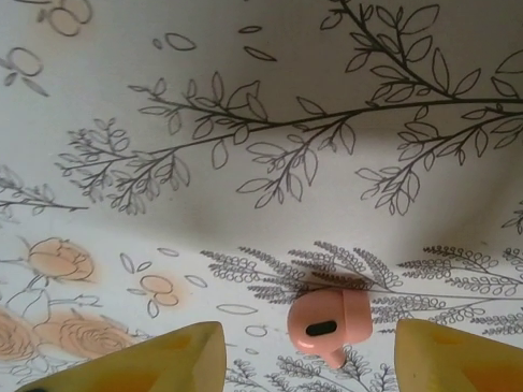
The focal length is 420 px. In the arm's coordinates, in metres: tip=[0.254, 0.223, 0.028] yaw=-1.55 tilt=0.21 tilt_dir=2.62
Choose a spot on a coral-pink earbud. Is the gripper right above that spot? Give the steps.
Coral-pink earbud: pixel (329, 321)
Spot straight below the gripper: (314, 297)
Error right in the image ≈ 0.004 m
Error up in the image ≈ -0.005 m
Image right, in the arm's axes = (cos(yaw), sin(yaw)) = (cos(-1.55), sin(-1.55)) = (0.021, -1.000)
Image up, in the arm's axes = (-sin(yaw), cos(yaw)) = (1.000, 0.021)
Move = error right * image right + error up * image up = 0.004 * (0.021, -1.000) + (-0.005) * (1.000, 0.021) = (-0.005, -0.004) m
Target = tip + move = (0.254, 0.223) + (-0.005, -0.004) = (0.249, 0.219) m
Length of the move = sqrt((-0.005)^2 + (-0.004)^2) = 0.006 m
Lined up (within 0.02 m)? 0.006 < 0.02, so yes
